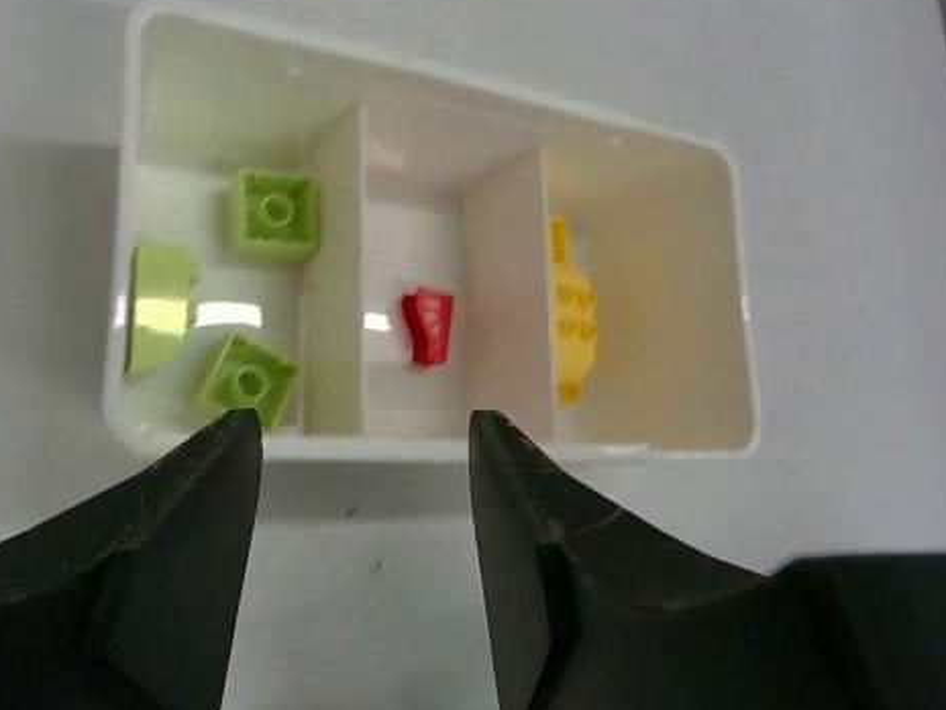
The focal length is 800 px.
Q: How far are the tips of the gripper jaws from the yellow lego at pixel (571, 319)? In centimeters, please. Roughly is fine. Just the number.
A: 24
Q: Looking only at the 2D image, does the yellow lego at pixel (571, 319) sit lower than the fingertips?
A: no
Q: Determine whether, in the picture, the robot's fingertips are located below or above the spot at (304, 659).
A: above
